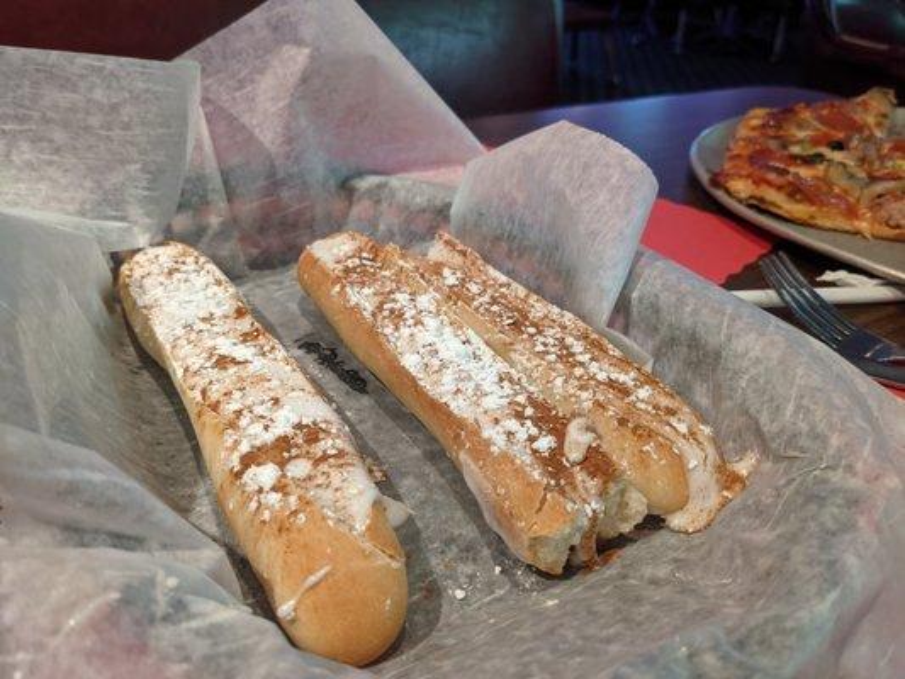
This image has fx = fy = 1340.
The actual distance between point x=550, y=498 and the metal fork at x=834, y=323 is close to 0.178 metres.
The actual distance between the cinnamon breadstick at x=272, y=457 and point x=503, y=291 is close to 0.136 metres.
The actual distance between point x=360, y=309 and point x=78, y=561 is close to 0.194 metres.
The cinnamon breadstick at x=272, y=457 lies at roughly 0.460 metres from the camera.
The distance from the camera to the metal fork at x=834, y=323 is 0.555 metres.
